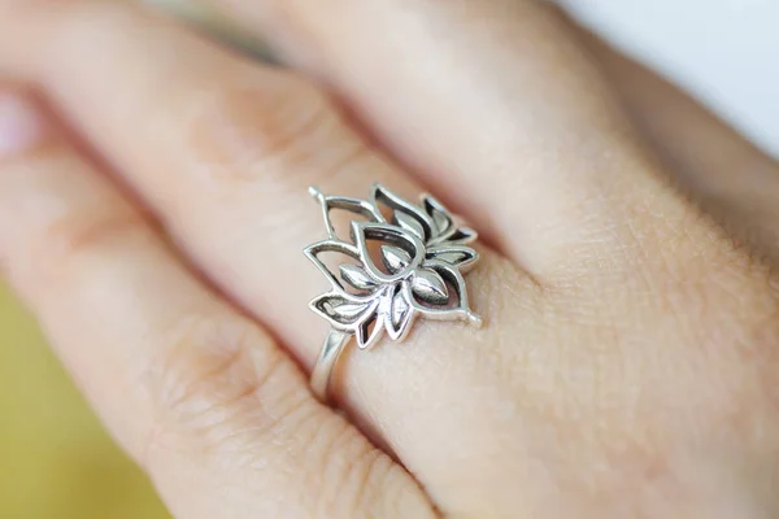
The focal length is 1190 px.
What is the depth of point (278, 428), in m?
0.107
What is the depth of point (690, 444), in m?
0.097
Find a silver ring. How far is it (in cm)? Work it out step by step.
Position in the image: (388, 273)
Edge pixels: (310, 382), (443, 208)
Apparent size = √((443 − 310)² + (382 − 208)²) = 219 px
True size ≈ 1.9 cm
Distance = focal length × true size ÷ apparent size = 1190 × 1.9 ÷ 219 = 10.3 cm
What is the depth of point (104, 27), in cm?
12.4
